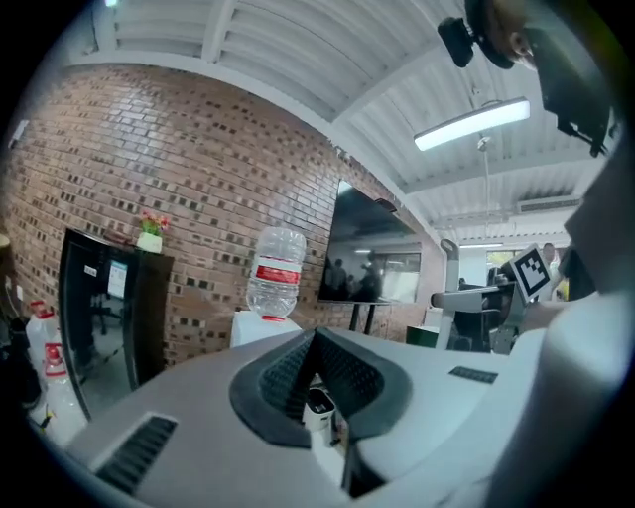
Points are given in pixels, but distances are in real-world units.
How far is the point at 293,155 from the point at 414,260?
155.7 cm

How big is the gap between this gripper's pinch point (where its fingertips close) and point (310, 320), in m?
1.202

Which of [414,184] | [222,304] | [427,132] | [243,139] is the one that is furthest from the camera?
[414,184]

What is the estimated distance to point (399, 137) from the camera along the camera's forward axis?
1.608 metres

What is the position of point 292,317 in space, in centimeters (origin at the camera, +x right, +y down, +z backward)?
(-21.3, 49.6, -109.6)

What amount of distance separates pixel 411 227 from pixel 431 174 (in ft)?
3.423

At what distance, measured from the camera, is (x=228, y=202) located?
0.850 metres

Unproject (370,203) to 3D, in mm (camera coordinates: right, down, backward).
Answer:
(366, -355, -1020)

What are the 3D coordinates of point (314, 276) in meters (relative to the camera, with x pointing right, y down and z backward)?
(-0.047, 0.192, -1.223)

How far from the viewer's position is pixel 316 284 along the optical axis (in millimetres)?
1235

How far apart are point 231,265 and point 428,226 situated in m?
4.163

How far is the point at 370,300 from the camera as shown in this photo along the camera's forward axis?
39.56 inches

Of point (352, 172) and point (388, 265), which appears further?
point (352, 172)

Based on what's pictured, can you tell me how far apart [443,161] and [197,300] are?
10.969ft

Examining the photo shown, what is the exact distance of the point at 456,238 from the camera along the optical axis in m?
3.817

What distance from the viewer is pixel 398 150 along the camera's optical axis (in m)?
1.825

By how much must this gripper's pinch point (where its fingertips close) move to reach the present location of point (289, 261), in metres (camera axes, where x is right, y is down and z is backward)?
(-0.150, -0.014, -0.576)

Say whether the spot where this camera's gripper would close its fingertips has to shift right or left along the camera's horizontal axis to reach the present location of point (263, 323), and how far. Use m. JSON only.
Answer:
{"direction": "left", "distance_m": 0.266}

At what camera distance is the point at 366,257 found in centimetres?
97.6

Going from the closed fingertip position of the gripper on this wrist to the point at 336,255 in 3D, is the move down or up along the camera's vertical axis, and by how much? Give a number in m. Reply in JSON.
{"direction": "up", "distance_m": 0.040}

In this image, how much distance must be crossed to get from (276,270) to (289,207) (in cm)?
62.0

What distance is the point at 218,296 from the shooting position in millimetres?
807

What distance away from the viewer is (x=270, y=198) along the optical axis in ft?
3.334

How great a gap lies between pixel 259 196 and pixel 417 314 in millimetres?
3531

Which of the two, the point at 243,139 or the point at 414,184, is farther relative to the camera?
the point at 414,184

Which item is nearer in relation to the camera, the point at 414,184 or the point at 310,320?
the point at 310,320

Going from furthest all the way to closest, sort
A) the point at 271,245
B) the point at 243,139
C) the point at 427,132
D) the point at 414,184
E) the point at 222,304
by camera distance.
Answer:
the point at 414,184
the point at 427,132
the point at 243,139
the point at 222,304
the point at 271,245
